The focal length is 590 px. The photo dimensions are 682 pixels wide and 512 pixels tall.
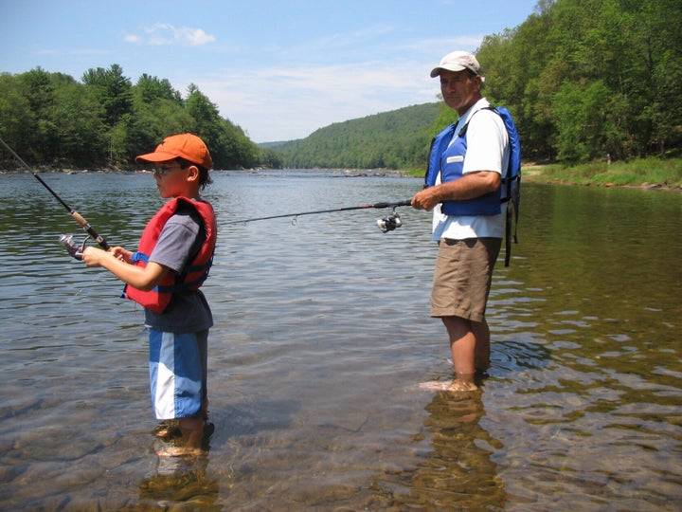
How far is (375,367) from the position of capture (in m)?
5.41

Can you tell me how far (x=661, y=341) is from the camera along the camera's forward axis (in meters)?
6.11

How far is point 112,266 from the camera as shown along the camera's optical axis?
128 inches

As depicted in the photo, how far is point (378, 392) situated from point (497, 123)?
7.56 feet

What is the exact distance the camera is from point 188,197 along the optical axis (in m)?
3.62

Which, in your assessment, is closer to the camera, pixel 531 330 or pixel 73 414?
pixel 73 414

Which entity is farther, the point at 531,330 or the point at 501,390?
the point at 531,330

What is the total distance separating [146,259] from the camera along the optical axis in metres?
3.50

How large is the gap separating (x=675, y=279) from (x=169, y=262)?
885 centimetres

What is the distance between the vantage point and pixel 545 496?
128 inches

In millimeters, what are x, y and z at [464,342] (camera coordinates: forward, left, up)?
(4785, -1005, -704)

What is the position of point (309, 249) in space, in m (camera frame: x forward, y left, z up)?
(13.08, 0.70, 0.14)

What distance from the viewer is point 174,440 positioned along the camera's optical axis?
3914 millimetres

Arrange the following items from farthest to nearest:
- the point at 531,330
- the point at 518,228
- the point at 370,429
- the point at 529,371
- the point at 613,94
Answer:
the point at 613,94 → the point at 518,228 → the point at 531,330 → the point at 529,371 → the point at 370,429

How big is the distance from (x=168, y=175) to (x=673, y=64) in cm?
4775

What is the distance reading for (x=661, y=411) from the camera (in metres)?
4.36

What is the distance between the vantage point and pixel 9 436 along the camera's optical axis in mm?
3949

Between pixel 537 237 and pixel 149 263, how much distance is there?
13040 mm

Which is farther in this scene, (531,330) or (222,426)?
(531,330)

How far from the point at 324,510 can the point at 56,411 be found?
2.36 m

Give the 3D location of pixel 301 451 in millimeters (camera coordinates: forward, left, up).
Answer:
(3814, 255, -1267)

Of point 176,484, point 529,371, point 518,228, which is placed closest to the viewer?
point 176,484

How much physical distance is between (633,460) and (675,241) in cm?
1201
